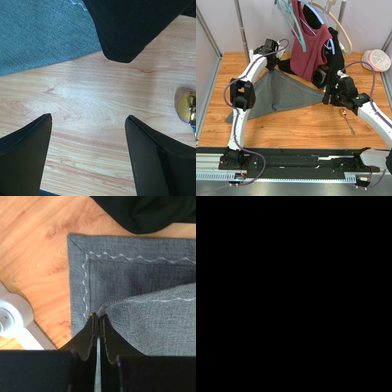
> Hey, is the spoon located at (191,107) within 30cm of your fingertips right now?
yes
